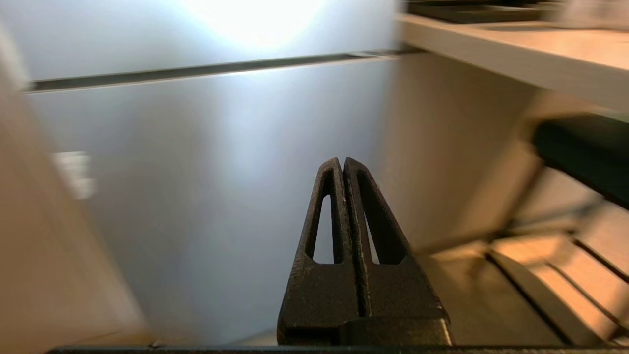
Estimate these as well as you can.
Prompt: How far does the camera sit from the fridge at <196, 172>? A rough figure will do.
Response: 621 millimetres

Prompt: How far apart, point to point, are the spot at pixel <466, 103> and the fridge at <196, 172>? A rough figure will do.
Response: 707 millimetres

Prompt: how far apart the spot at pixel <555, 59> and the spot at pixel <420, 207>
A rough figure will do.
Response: 690 millimetres

